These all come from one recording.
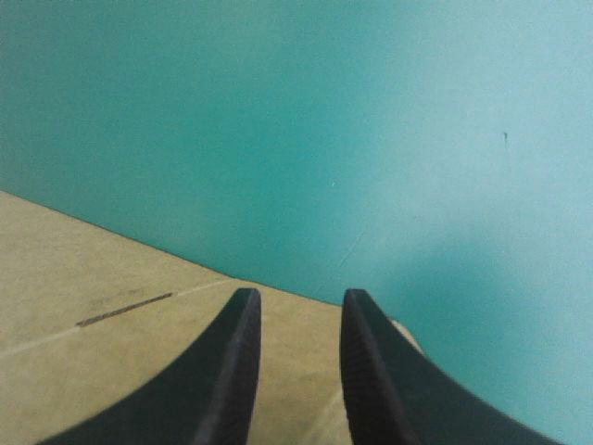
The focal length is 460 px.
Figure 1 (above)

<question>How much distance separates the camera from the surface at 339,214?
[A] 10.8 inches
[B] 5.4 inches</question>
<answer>A</answer>
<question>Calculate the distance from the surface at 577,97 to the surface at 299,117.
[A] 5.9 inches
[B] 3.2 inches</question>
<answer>A</answer>
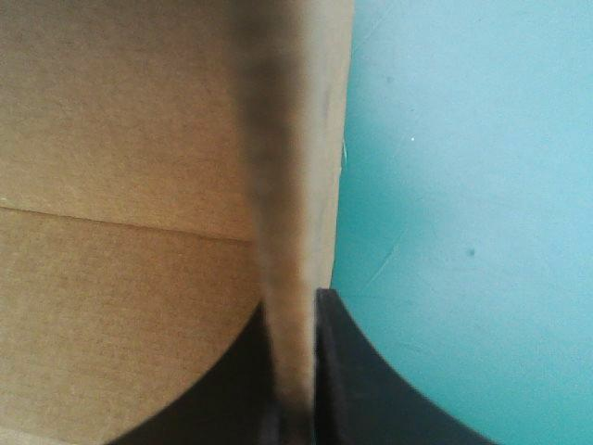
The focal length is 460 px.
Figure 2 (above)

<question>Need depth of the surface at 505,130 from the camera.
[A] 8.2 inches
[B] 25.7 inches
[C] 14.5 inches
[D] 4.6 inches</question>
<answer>A</answer>
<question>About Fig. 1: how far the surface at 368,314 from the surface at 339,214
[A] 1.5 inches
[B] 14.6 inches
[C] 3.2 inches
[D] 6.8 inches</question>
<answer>D</answer>
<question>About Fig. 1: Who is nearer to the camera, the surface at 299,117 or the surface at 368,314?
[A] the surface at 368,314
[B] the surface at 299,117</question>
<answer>A</answer>
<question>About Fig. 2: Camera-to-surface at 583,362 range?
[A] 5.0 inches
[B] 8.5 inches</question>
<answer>B</answer>
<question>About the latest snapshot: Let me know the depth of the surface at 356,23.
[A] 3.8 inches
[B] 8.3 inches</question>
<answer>B</answer>
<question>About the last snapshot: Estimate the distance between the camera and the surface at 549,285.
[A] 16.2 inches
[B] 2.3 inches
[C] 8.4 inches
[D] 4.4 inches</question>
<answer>C</answer>
